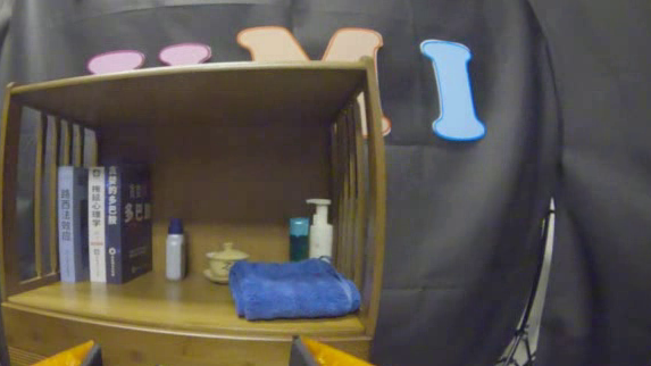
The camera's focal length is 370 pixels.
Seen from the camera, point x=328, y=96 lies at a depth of 615 millimeters.
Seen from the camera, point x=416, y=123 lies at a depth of 900 millimeters.
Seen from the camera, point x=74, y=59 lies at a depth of 762 millimeters.
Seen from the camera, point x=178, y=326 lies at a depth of 422 millimeters.
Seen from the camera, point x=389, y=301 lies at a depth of 857 millimeters.
